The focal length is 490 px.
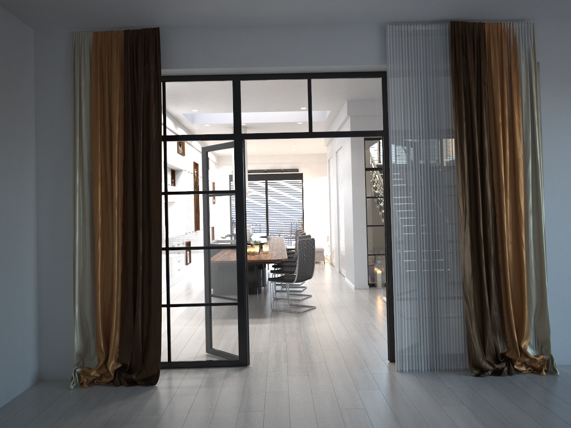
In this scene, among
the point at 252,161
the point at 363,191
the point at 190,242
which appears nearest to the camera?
the point at 190,242

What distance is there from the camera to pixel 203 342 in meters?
4.55

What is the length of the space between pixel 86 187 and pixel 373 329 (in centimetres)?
357

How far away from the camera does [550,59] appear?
4421 millimetres

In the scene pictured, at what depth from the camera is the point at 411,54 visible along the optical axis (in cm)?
438

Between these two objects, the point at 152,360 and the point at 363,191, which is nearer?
the point at 152,360

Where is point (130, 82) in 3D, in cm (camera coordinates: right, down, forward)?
(-134, -102, 427)

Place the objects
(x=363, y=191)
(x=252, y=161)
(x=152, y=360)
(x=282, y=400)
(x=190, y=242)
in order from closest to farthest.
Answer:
(x=282, y=400) < (x=152, y=360) < (x=190, y=242) < (x=363, y=191) < (x=252, y=161)

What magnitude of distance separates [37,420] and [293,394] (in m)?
1.83

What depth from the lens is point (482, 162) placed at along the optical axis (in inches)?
169

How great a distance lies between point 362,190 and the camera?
8782 millimetres

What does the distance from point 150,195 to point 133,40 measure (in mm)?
1365

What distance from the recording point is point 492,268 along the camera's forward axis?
4.25 m

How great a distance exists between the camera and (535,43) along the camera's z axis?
4.39 m

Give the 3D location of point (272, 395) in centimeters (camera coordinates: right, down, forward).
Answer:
(-10, 150, 382)

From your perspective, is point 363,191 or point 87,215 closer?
point 87,215

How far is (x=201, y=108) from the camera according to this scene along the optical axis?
4594 millimetres

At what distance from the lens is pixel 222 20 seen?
425 cm

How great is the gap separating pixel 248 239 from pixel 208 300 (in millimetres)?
4052

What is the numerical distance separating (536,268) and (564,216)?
1.80 feet

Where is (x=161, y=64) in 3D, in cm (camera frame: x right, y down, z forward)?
(-109, -121, 438)

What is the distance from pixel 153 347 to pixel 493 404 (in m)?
2.66
